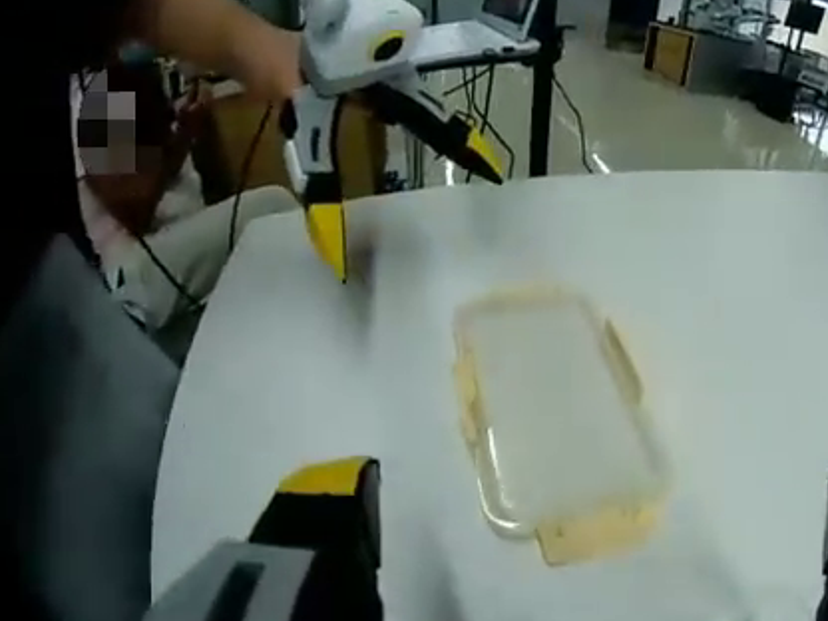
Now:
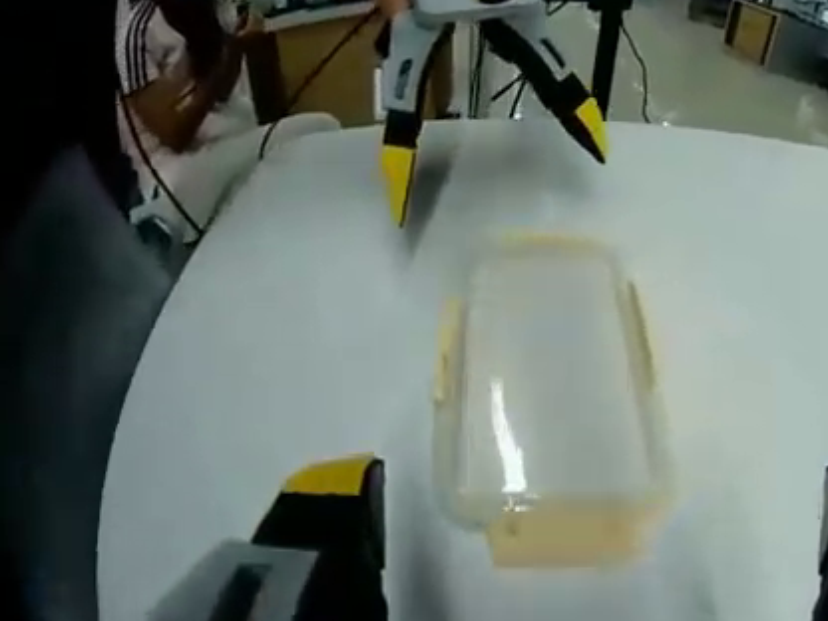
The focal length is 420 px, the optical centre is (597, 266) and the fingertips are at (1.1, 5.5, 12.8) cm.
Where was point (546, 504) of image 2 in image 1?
[571, 508]
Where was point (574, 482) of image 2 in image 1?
[587, 487]
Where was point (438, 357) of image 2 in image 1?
[462, 404]
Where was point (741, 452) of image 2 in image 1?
[724, 441]
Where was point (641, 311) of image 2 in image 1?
[621, 343]
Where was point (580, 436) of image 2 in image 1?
[586, 450]
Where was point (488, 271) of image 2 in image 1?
[475, 329]
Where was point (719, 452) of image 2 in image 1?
[705, 444]
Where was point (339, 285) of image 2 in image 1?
[342, 357]
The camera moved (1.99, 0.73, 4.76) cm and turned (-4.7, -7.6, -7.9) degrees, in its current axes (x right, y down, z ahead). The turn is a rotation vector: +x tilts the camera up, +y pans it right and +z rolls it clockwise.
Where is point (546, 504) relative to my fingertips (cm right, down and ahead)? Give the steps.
Match in image 1: (571, 508)
Lens distortion: large, but it has little effect on this depth
Corrected for the turn = (571, 508) rotated by (4.7, 7.6, 7.9) degrees = (597, 461)
Shift in x = 597 - 546 = 51 px
Pixels from centre = 597 - 597 = 0 px
Depth = (focal length · move right - pixels from centre · move ahead) / shift = (420 · 1.99 - 0 · 4.76) / 51 = (835.8 - 0) / 51 = 835.8 / 51 = 16.4 cm
Right of the camera ≈ -2.3 cm
Down from the camera ≈ 10.5 cm
Offset = (right, down, depth) - fingertips = (-2.3, 10.5, 16.4) - (1.1, 5.5, 12.8) = (-3.4, 5.0, 3.6) cm
Between the fingers? no
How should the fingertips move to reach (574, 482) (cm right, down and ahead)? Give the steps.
Match in image 1: (587, 487)
Lens distortion: large, but it has little effect on this depth
Corrected for the turn = (587, 487) rotated by (4.7, 7.6, 7.9) degrees = (615, 445)
Shift in x = 615 - 574 = 41 px
Pixels from centre = 615 - 597 = 18 px
Depth = (focal length · move right - pixels from centre · move ahead) / shift = (420 · 1.99 - 18 · 4.76) / 41 = (835.8 - 85.68) / 41 = 750.12 / 41 = 18.3 cm
Right of the camera ≈ -1.1 cm
Down from the camera ≈ 10.4 cm
Offset = (right, down, depth) - fingertips = (-1.1, 10.4, 18.3) - (1.1, 5.5, 12.8) = (-2.2, 4.9, 5.5) cm
Between the fingers? no
